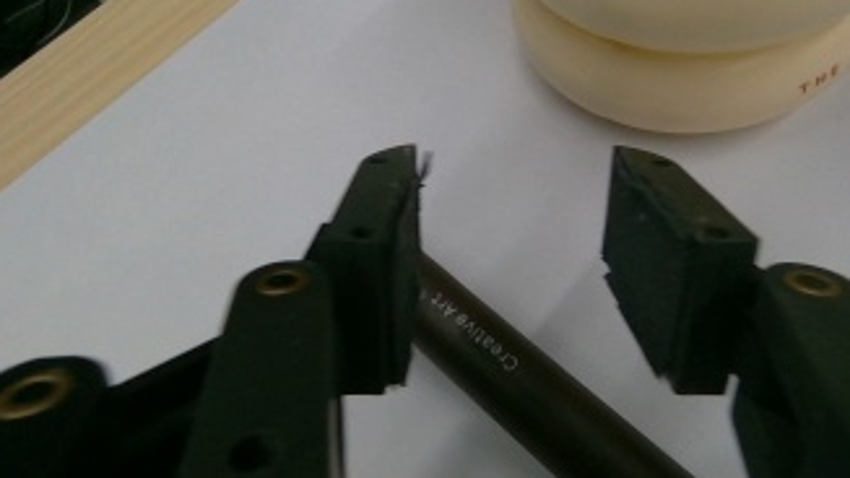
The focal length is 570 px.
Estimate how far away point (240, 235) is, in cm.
17.4
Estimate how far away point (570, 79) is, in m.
0.154
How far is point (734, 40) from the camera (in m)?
0.122
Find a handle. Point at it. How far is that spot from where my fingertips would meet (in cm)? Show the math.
Where the fingertips would meet: pixel (526, 202), depth: about 11.2 cm
Handle: pixel (536, 388), depth: about 11.9 cm
Ahead = object depth - fingertip depth = 11.9 - 11.2 = 0.7 cm
Right of the fingertips: about 0.3 cm
Down from the fingertips: about 3.9 cm
Straight-line distance = sqrt(ahead^2 + right^2 + down^2) = sqrt(0.7^2 + 0.3^2 + 3.9^2) = 4.0 cm
